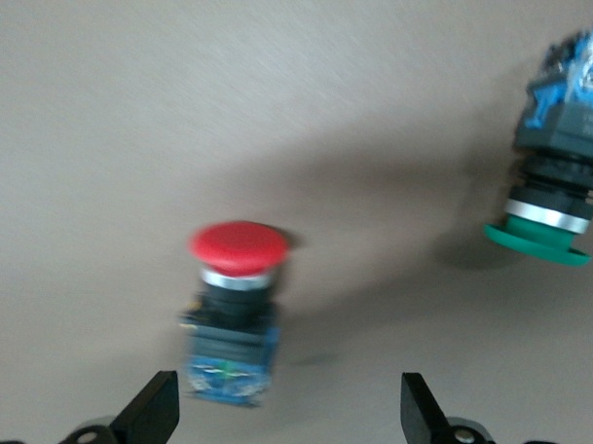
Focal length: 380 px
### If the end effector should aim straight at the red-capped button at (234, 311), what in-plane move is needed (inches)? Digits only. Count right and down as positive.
(-0.9, -1.2)

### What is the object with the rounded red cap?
A push-button switch

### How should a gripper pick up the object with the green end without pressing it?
Grip it by the sides of its dark body, keeping the fingers off the green face.

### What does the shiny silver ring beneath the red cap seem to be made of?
Metal, or metal-look plastic

